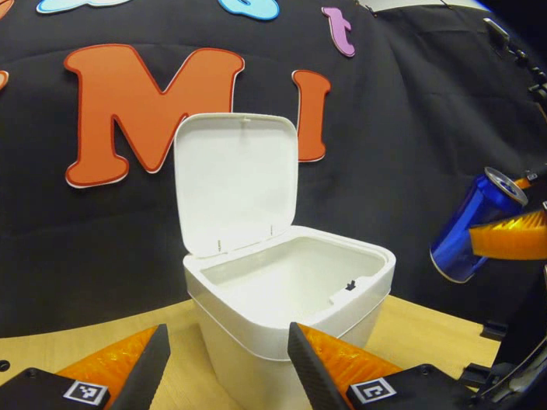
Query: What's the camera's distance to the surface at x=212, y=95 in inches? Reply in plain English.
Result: I'd estimate 18.7 in.
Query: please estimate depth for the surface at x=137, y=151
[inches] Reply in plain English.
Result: Looks like 15.9 in.
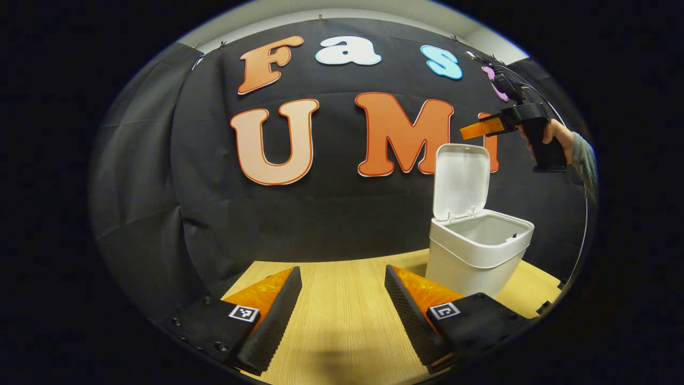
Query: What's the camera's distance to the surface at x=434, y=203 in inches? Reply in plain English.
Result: I'd estimate 14.2 in.
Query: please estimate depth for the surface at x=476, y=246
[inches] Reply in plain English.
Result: Looks like 7.7 in.
